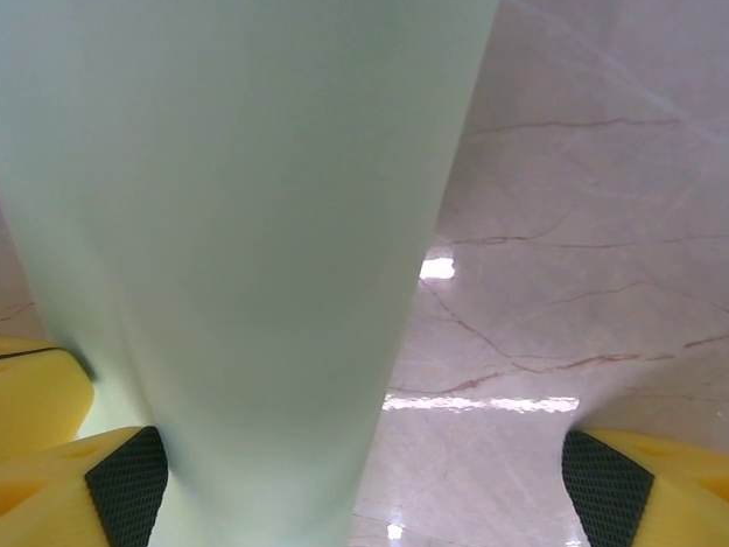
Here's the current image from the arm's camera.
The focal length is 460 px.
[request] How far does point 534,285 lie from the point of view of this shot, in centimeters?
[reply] ~7.3 centimeters.
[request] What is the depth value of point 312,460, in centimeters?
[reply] ~11.0 centimeters.
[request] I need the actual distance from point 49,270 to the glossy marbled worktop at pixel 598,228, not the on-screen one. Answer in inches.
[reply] ~4.1 inches.
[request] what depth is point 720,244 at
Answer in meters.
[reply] ~0.063 meters.
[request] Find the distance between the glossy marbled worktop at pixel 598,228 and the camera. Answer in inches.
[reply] ~2.6 inches.
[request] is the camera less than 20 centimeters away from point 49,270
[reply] Yes.
